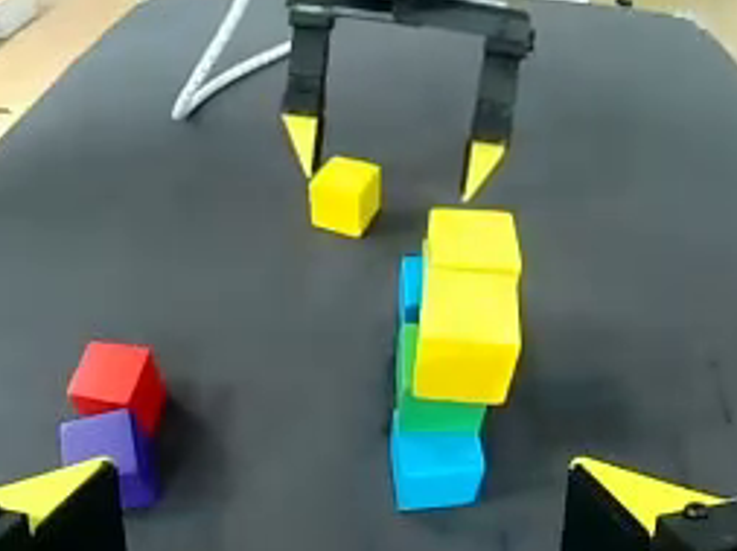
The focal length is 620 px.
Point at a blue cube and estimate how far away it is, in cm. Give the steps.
Pixel: (435, 464)
Edge pixels: (391, 463), (482, 463)
Apparent size = 482 − 391 = 91 px
Actual size ≈ 3.2 cm
Distance = focal length × actual size ÷ apparent size = 620 × 3.2 ÷ 91 = 21.8 cm
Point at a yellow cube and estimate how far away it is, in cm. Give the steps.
Pixel: (342, 193)
Edge pixels: (345, 158), (345, 234)
Apparent size = 234 − 158 = 76 px
Actual size ≈ 4.2 cm
Distance = focal length × actual size ÷ apparent size = 620 × 4.2 ÷ 76 = 34.3 cm
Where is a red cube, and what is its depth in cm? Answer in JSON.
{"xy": [117, 377], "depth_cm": 23.6}
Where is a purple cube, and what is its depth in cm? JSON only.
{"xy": [103, 435], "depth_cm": 21.4}
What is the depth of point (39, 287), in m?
0.316
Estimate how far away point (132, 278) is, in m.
0.322
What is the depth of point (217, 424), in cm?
25.5
